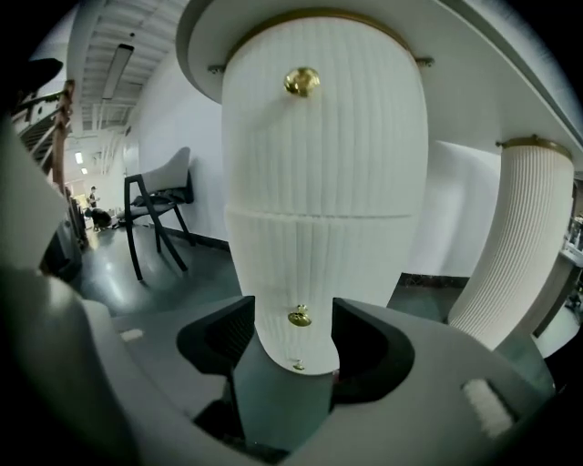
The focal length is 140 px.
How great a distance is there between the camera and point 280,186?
0.123 meters

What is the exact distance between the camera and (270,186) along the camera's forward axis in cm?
12.6

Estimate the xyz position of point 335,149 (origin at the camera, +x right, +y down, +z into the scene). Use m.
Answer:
(0.032, -0.068, 0.100)

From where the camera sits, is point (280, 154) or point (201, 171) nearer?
point (280, 154)

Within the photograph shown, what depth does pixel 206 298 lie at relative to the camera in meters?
0.533

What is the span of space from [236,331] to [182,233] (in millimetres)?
1441

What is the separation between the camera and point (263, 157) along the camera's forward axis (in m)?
0.126

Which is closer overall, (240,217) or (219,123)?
(240,217)

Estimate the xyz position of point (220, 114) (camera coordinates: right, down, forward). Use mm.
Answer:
(-449, -703, 604)

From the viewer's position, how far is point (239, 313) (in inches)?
2.83

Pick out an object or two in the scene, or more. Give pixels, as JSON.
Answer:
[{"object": "fluted white pedestal", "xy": [323, 165]}]

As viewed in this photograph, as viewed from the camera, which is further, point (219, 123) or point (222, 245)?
point (222, 245)

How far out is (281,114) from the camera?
0.097 meters

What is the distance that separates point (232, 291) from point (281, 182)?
650 mm

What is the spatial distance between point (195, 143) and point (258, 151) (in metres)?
1.043

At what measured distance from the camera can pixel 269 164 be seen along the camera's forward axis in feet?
0.421

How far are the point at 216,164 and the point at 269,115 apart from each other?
2.777ft

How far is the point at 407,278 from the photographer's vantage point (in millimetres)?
562
